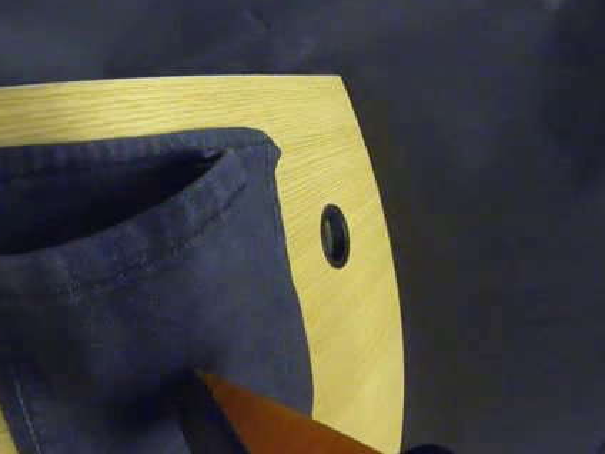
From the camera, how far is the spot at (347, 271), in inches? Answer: That's 18.2 in.
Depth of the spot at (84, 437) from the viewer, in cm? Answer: 16.3 cm from the camera.
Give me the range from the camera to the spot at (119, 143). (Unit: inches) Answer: Roughly 8.2 in.
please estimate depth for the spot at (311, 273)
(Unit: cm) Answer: I'd say 39.1 cm.
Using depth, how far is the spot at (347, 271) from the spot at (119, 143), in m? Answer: Around 0.303 m, point to point.
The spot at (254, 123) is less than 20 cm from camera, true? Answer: no
